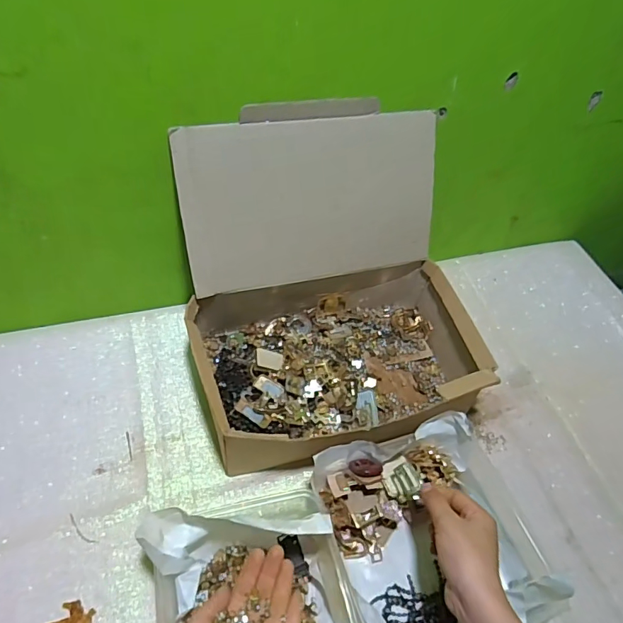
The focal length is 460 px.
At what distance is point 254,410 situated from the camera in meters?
0.522

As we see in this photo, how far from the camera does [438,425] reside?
525mm

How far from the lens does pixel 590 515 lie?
1.773ft

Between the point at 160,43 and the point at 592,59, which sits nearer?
the point at 160,43

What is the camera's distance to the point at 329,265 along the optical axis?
607mm

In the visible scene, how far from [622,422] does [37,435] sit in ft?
2.433

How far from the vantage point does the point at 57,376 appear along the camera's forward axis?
0.591 metres

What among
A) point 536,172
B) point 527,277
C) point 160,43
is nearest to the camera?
point 160,43

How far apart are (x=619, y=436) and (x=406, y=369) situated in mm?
289

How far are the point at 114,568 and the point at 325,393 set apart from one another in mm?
282

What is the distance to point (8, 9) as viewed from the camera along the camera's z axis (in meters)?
0.376

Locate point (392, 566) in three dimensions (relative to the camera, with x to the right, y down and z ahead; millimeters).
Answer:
(86, 270, 492)

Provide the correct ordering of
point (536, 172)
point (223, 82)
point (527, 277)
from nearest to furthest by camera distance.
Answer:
point (223, 82) → point (536, 172) → point (527, 277)

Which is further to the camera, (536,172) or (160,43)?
(536,172)

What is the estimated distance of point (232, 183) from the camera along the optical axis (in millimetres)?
528

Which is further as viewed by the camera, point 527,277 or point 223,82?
point 527,277

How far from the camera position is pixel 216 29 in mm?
472

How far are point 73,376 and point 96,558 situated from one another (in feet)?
0.741

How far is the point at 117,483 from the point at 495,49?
2.196 feet

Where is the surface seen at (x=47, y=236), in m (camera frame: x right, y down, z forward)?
(-0.310, -0.088, 0.543)

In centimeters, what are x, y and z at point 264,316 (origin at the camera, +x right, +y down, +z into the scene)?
(-6.5, 0.6, 63.9)

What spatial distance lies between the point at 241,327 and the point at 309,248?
155 millimetres

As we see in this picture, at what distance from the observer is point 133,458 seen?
1.756 ft
